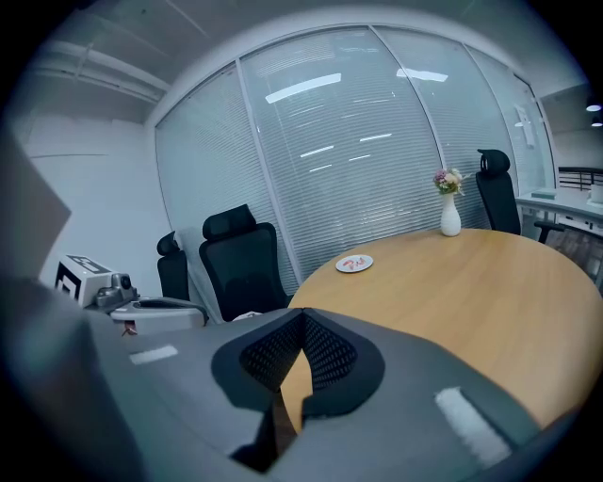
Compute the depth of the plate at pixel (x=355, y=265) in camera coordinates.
55.2 cm.
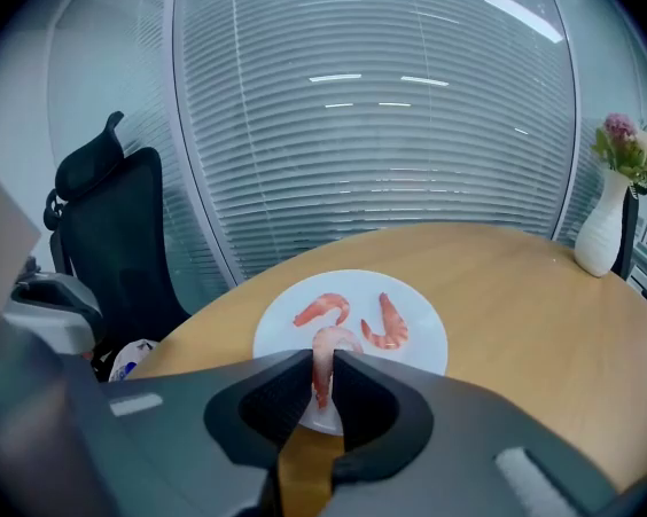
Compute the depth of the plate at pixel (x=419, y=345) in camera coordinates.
10.9 cm.
